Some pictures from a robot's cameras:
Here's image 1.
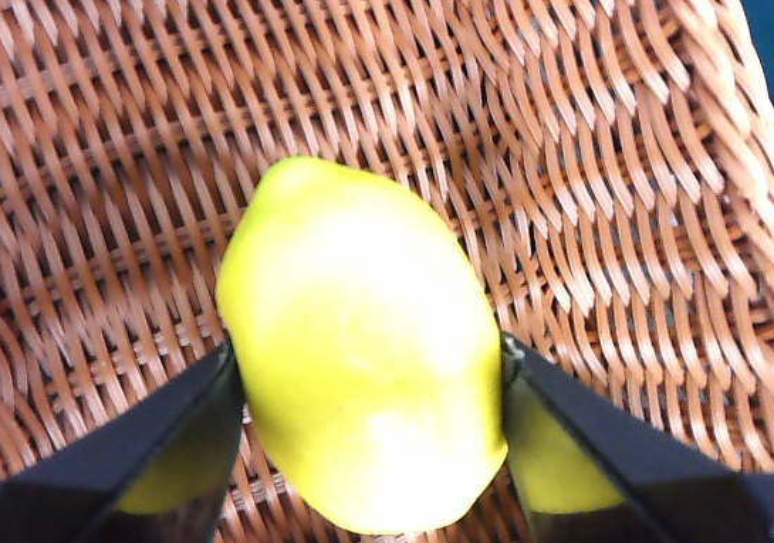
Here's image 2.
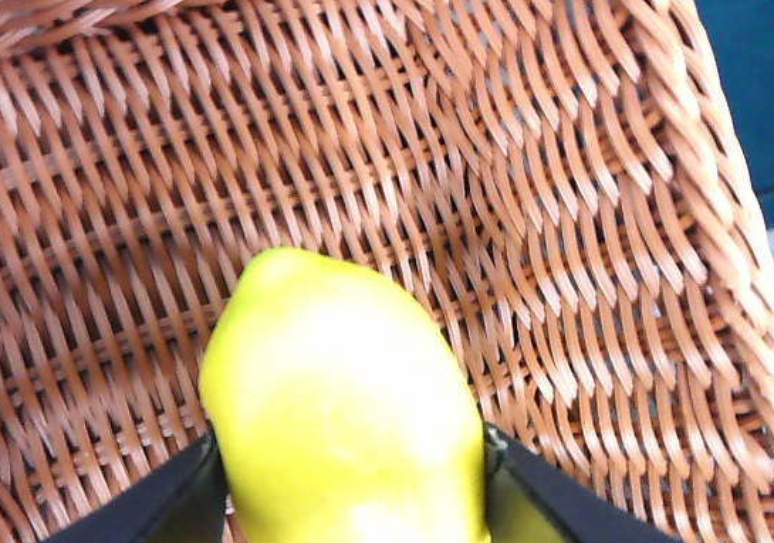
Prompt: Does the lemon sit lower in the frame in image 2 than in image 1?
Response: yes

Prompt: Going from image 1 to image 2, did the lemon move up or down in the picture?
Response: down

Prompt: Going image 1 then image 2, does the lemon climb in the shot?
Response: no

